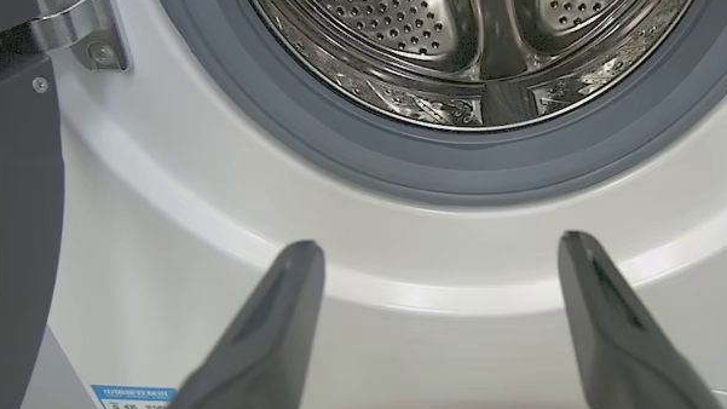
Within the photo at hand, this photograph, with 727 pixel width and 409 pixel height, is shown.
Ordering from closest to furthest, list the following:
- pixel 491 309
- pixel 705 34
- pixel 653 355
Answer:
1. pixel 653 355
2. pixel 705 34
3. pixel 491 309

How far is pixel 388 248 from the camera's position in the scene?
0.399 metres

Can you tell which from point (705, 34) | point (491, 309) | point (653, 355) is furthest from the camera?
point (491, 309)

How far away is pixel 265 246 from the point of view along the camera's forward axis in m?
0.401

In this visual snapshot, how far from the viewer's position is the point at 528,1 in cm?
62.9

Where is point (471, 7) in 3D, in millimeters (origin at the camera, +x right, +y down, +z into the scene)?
(119, -219, 643)

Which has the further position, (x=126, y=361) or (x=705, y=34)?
(x=126, y=361)

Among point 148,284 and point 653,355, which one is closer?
point 653,355

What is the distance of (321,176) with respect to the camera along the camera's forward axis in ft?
1.219

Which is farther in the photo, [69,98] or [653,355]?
[69,98]

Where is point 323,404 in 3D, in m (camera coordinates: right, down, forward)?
(-0.028, 0.151, 0.477)

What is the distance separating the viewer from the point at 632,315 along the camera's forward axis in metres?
0.079

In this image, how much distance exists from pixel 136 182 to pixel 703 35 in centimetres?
33.1

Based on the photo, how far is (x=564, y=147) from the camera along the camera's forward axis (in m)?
0.348

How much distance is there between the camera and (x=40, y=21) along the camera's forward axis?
283 mm

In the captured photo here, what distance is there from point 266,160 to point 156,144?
2.45 inches

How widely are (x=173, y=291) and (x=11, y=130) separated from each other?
166 mm

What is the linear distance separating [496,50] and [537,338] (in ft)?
1.213

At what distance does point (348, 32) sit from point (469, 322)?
1.283ft

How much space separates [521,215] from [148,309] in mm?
254

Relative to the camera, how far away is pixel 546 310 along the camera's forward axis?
395 millimetres

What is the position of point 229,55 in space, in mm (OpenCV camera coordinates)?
(-71, -80, 325)

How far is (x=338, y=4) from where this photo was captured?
25.91 inches
